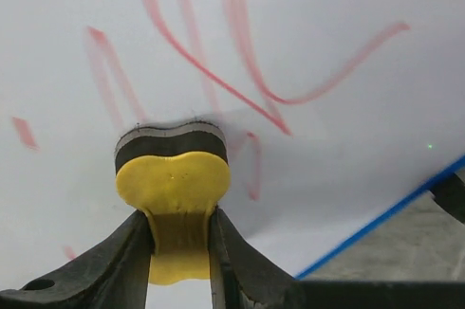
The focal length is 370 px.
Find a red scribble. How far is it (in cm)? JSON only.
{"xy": [22, 127], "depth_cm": 12.0}
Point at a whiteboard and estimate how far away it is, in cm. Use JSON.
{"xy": [336, 61], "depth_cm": 12.3}
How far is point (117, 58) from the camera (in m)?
0.109
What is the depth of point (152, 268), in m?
0.149
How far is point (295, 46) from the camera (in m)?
0.113
